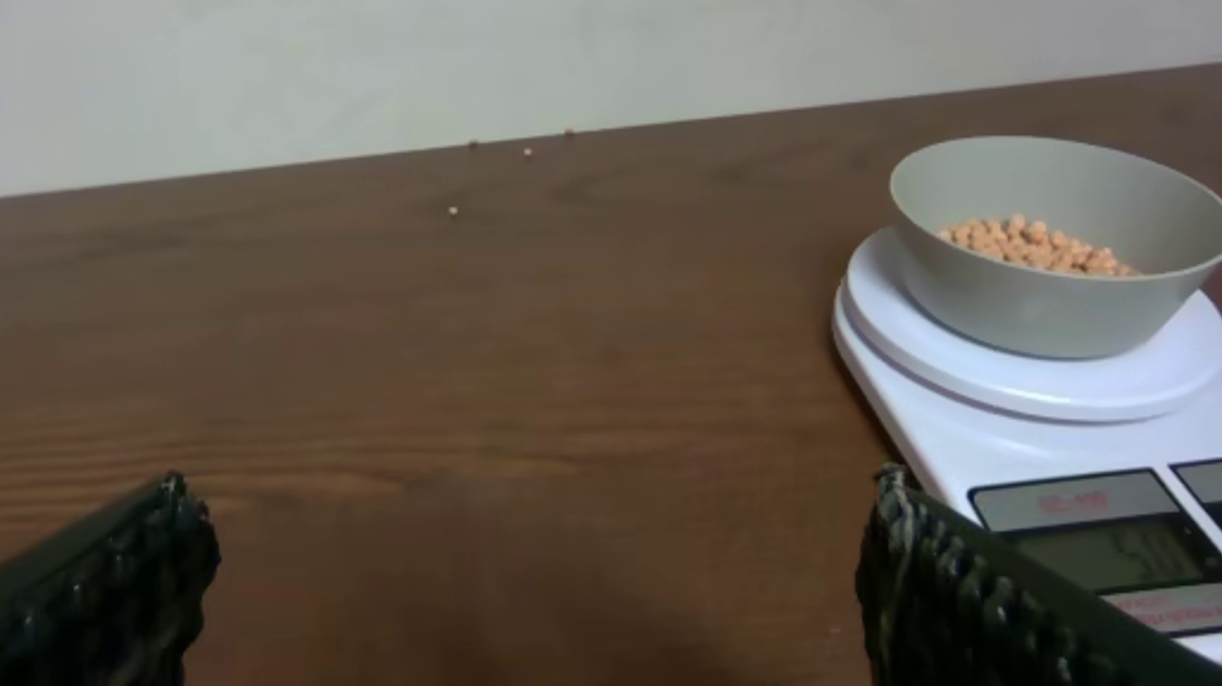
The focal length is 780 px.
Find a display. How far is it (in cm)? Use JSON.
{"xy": [1125, 553], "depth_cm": 24.3}
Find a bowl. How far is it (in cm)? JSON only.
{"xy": [1104, 196], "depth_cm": 33.3}
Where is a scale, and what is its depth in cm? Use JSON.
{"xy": [1115, 458], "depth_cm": 27.0}
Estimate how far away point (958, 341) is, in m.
0.303
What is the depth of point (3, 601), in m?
0.063
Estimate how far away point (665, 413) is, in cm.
33.9
